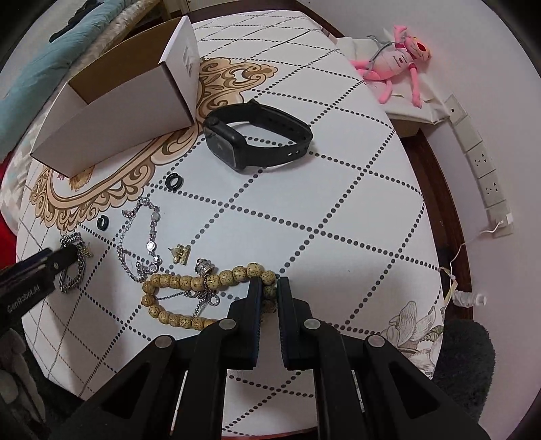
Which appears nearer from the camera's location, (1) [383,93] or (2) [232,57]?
(2) [232,57]

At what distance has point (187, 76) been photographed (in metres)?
0.129

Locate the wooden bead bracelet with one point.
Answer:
(203, 279)

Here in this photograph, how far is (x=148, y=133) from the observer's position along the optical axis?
0.146 m

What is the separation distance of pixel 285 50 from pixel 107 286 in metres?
0.302

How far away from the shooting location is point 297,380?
11.4cm

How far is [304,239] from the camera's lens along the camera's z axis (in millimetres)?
133

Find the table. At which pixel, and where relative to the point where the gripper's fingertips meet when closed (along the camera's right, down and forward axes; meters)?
[304,203], offset (0.023, -0.055, 0.008)

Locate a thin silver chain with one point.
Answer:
(142, 237)

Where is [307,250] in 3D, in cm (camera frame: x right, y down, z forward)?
(2.5, 1.3, 13.2)

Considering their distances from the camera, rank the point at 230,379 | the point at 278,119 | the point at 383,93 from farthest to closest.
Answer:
the point at 383,93
the point at 278,119
the point at 230,379

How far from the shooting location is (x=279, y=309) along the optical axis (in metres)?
0.090

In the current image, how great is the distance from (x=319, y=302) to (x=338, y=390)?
3.28 inches

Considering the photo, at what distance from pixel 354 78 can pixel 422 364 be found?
0.907ft

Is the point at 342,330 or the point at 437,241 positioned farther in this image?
the point at 437,241

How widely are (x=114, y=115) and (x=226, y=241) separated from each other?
5.32 inches

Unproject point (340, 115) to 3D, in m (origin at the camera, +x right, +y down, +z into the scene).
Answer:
(0.061, -0.098, 0.152)

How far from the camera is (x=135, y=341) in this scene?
0.121 meters

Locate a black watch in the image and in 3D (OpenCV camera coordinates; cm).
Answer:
(256, 135), at (-1.0, -7.3, 15.0)

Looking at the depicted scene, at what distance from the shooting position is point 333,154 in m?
0.144

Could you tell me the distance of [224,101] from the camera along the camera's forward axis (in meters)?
0.160
